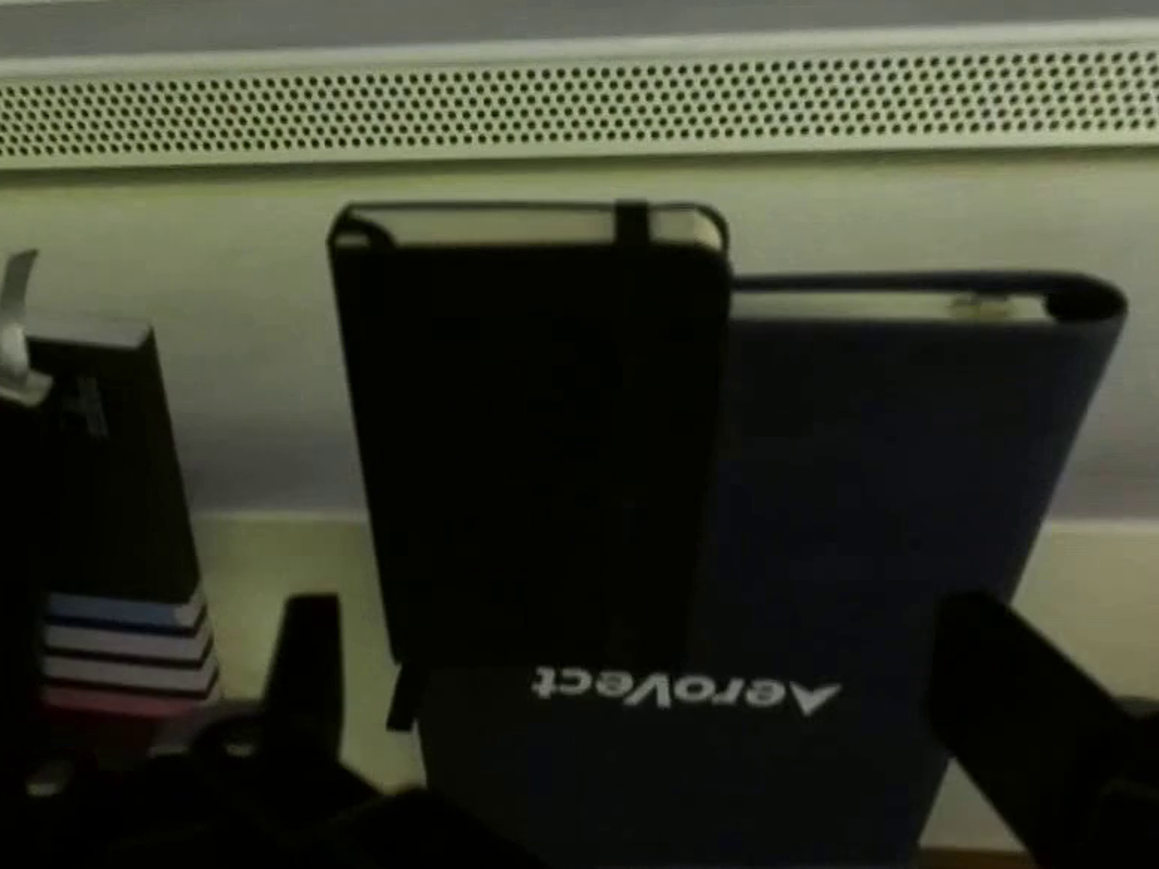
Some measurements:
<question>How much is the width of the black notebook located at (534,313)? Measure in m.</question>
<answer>0.066 m.</answer>
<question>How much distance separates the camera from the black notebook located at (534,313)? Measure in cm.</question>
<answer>18.6 cm.</answer>
